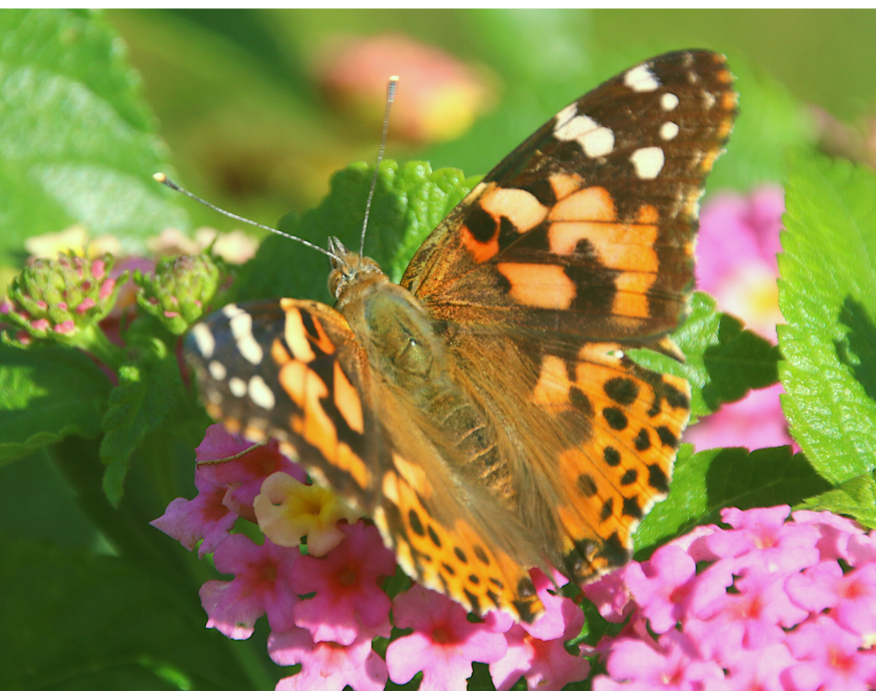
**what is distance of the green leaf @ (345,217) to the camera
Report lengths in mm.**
138 mm.

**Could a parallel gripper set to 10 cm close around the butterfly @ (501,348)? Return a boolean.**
True

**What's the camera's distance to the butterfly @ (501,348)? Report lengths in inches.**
5.2 in.

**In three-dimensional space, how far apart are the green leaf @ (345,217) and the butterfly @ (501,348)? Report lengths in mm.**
21 mm.

